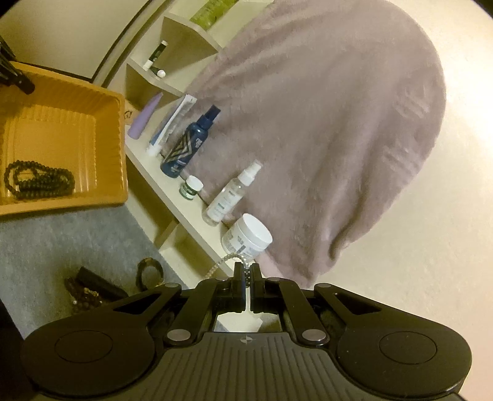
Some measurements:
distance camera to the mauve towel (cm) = 32.5
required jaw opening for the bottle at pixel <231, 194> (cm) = 3.2
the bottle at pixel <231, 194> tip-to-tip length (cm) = 13.1
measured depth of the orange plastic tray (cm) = 30.8
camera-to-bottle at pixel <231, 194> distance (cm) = 36.3
